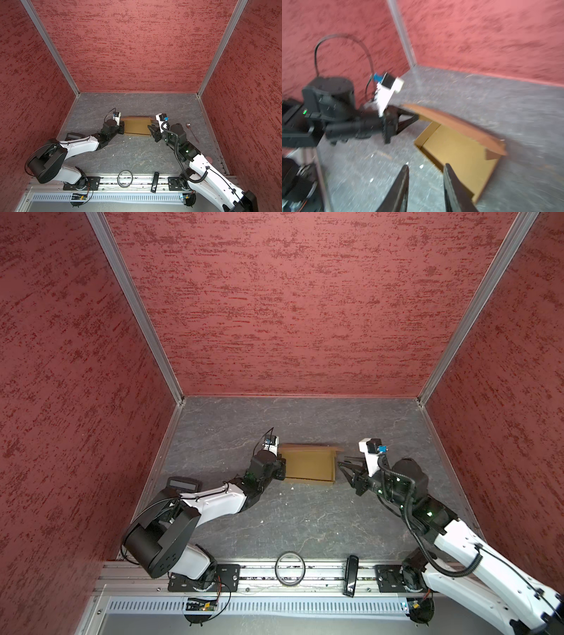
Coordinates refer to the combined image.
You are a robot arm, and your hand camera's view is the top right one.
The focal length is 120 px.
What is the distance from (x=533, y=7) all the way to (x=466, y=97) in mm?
323

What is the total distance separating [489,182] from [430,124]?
0.212 meters

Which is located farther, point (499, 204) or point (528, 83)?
point (528, 83)

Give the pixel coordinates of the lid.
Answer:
(455, 124)

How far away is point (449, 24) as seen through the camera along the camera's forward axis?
55.4 cm

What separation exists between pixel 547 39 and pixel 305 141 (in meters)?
0.681

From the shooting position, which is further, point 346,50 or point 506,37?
point 346,50

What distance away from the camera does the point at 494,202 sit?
25.5 centimetres

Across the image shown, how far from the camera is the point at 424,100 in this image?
1.831ft

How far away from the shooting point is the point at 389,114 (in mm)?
264

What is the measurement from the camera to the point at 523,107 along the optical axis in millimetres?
385

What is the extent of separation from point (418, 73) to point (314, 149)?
0.637 metres

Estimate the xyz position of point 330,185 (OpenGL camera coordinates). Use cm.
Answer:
(-30.2, -24.1, -39.9)

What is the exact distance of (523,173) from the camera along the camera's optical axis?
27.3cm

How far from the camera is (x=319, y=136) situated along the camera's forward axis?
24.0 cm

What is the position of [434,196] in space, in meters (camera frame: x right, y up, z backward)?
(0.028, -0.205, -0.295)

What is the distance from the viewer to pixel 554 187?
0.243 metres
